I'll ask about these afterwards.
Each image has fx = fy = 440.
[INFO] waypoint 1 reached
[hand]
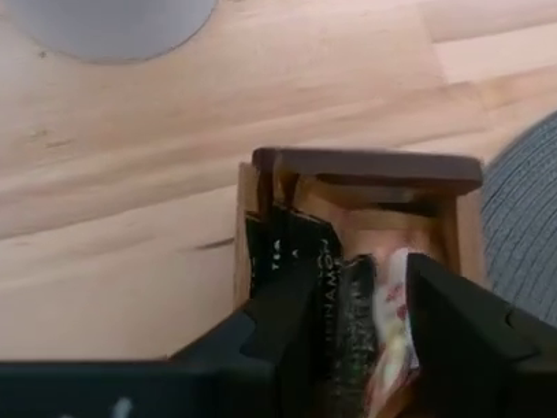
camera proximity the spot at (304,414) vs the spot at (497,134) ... spot at (304,414)
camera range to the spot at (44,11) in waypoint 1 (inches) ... 6.5
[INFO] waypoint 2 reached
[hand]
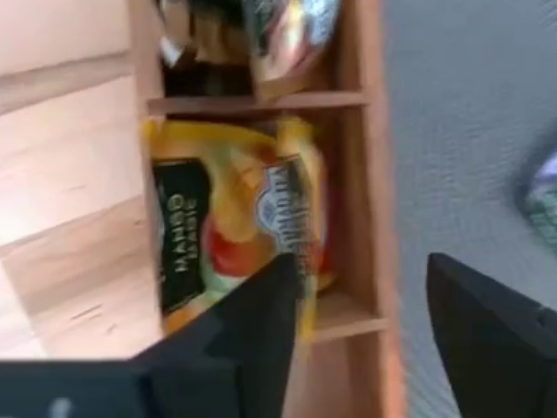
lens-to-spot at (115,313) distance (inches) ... 7.1
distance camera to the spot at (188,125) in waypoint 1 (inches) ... 7.6
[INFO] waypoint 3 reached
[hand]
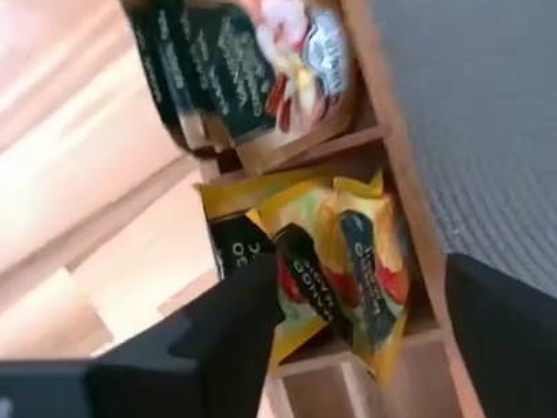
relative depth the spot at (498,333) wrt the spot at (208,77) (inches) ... -2.3
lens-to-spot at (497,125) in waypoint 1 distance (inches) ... 8.0
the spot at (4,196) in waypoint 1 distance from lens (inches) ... 7.1
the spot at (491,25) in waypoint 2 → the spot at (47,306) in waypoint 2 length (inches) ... 9.2
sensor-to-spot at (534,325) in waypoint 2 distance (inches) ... 2.6
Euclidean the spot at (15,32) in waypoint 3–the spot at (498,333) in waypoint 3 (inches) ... 10.5
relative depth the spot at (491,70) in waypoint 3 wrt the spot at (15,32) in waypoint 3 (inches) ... -2.0
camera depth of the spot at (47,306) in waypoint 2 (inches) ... 6.9
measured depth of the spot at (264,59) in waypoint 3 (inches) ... 5.8
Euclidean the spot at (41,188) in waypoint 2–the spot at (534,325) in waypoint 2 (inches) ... 6.6
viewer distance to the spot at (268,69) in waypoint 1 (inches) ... 7.9
